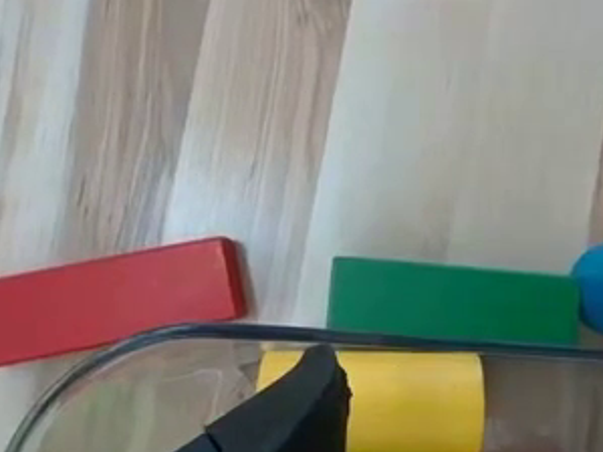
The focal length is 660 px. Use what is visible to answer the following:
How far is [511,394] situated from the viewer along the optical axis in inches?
7.64

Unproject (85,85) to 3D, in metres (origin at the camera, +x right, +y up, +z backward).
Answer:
(-0.064, 0.042, -0.218)

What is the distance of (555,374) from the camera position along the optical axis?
0.634ft

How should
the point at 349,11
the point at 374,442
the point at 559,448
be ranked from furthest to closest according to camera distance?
the point at 349,11, the point at 559,448, the point at 374,442

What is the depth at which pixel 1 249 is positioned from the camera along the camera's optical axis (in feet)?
0.71

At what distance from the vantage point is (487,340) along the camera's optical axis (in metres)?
0.18

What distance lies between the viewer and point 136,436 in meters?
0.21

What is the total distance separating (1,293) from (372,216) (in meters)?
0.11

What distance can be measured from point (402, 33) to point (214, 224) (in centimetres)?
8.4

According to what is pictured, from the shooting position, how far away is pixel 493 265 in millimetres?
199

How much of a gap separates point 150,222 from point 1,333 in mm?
50

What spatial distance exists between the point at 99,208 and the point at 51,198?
0.01m

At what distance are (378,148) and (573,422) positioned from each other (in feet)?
0.35

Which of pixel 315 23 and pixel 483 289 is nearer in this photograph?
pixel 483 289

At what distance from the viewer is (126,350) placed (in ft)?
0.68

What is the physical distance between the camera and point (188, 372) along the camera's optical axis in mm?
206

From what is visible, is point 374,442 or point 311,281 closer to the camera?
point 374,442

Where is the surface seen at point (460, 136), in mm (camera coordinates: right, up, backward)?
(51, 29, -204)

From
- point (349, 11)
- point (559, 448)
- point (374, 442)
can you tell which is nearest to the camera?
point (374, 442)

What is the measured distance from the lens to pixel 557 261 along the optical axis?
0.20 m

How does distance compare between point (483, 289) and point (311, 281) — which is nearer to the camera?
point (483, 289)

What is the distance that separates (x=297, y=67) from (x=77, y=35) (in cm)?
6.7

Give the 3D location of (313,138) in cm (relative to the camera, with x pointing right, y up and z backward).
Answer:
(0.5, 2.7, -20.9)
